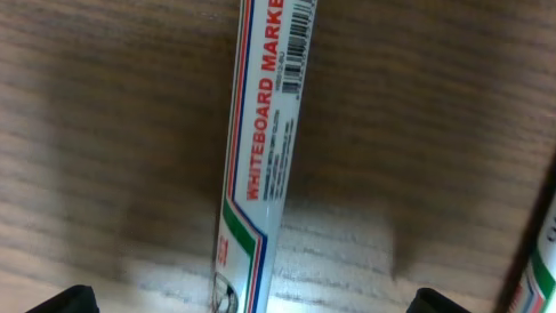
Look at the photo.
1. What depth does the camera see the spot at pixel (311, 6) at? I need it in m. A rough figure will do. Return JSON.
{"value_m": 0.08}
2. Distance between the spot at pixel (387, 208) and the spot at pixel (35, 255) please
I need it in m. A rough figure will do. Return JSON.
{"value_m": 0.10}
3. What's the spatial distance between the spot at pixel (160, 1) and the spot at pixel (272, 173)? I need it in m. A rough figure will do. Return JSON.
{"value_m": 0.05}
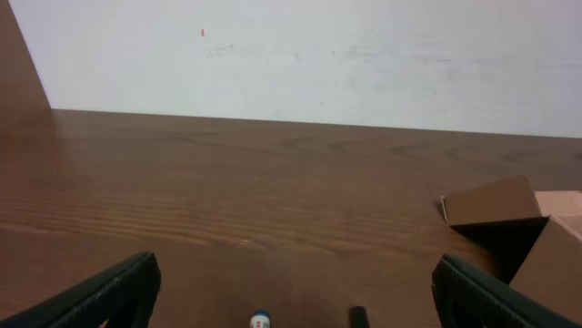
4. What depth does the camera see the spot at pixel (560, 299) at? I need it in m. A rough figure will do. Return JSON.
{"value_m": 0.21}
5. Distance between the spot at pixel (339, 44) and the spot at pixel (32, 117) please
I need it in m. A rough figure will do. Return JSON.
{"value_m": 0.65}
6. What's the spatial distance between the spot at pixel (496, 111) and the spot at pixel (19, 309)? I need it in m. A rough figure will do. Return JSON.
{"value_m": 0.76}
